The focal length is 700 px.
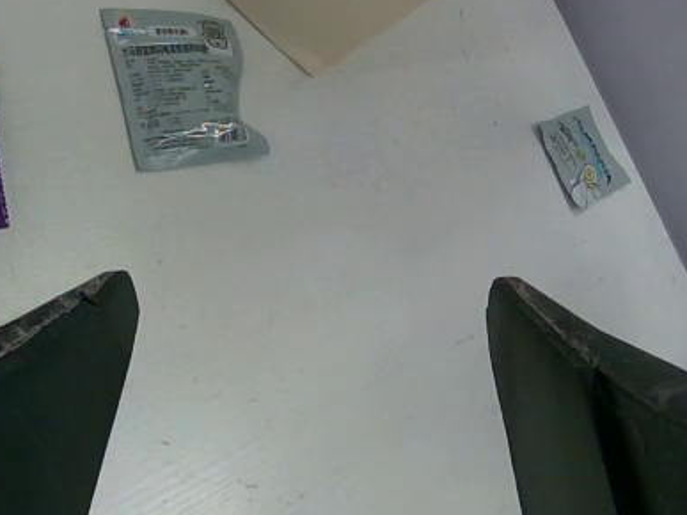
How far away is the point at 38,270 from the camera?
359mm

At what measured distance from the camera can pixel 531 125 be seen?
64.6cm

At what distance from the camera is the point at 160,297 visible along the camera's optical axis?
0.394 metres

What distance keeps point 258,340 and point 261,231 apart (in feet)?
0.227

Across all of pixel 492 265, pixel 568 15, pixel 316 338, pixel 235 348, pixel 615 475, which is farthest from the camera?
pixel 568 15

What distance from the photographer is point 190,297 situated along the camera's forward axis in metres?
0.405

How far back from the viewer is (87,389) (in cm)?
12.5

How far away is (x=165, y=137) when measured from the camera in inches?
16.33

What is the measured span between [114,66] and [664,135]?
0.604 metres

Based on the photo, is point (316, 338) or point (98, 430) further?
point (316, 338)

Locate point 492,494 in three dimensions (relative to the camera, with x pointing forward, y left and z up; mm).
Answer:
(502, -105, -166)

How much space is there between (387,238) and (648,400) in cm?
42.5

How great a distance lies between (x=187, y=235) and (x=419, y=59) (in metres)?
0.274

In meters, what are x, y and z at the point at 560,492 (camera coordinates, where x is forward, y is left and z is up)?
(0.106, -0.032, -0.035)

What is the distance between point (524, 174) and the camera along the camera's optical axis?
620 mm

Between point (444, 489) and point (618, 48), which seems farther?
point (618, 48)

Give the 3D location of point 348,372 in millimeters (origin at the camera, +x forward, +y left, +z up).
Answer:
(456, -3, -73)

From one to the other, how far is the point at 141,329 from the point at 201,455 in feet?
0.250

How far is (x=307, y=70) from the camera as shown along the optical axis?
19.64 inches

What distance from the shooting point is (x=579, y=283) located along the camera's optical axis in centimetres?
62.5

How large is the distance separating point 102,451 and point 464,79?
53.1 centimetres

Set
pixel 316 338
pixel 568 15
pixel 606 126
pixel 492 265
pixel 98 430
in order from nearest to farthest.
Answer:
pixel 98 430, pixel 316 338, pixel 492 265, pixel 606 126, pixel 568 15
